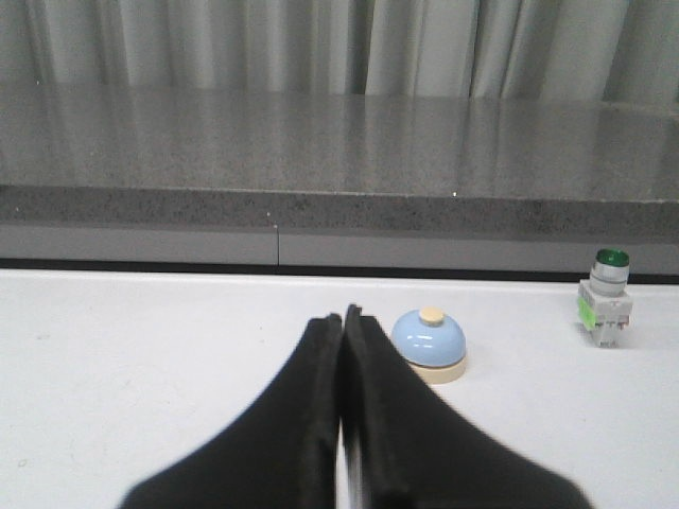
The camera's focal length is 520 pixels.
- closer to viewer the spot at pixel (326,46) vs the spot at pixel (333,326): spot at pixel (333,326)
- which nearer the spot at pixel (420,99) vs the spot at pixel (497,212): spot at pixel (497,212)
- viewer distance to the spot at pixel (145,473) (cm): 31.8
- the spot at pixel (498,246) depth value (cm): 54.2
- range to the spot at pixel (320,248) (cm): 54.5
